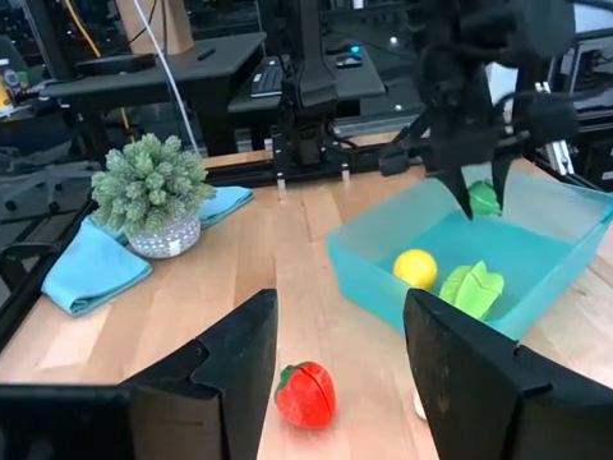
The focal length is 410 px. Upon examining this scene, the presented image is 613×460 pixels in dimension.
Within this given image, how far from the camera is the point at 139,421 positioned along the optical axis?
35mm

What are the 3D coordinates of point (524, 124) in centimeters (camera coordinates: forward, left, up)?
(38.2, -20.0, 9.7)

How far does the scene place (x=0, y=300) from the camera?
73.39 inches

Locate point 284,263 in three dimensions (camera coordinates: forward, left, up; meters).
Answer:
(0.501, 0.027, -0.041)

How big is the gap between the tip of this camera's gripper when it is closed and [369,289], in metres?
0.290

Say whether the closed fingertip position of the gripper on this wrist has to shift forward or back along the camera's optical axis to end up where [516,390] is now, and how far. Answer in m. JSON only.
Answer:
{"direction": "back", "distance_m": 0.050}

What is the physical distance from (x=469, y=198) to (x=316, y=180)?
0.293 meters

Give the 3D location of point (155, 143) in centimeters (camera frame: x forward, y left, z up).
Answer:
(50.0, 18.4, 10.5)

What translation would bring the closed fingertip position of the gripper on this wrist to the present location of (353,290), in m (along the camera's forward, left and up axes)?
(0.307, -0.038, -0.041)

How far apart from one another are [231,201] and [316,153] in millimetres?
159

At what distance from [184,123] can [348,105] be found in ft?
1.241

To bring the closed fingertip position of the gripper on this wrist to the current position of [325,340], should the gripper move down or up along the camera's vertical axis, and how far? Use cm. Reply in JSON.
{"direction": "down", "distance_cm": 8.4}

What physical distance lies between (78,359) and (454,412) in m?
0.416

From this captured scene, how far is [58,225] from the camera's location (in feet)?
8.113

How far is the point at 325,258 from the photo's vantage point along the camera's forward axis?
1.644 feet

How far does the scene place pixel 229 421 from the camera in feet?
0.200

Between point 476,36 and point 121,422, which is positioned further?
point 476,36

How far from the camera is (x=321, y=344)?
1.259 ft

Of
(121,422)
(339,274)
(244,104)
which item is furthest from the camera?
(244,104)

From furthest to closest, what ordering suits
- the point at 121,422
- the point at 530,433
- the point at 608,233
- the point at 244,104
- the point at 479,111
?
the point at 244,104, the point at 608,233, the point at 479,111, the point at 530,433, the point at 121,422

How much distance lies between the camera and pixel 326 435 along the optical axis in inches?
12.09

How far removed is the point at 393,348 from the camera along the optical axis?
37.2cm

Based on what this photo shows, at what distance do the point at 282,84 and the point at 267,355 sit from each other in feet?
1.952

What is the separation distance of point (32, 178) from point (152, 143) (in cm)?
315.9

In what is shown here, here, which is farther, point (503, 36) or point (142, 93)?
point (142, 93)

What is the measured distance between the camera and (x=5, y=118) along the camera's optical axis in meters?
1.655

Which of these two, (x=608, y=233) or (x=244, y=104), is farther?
(x=244, y=104)
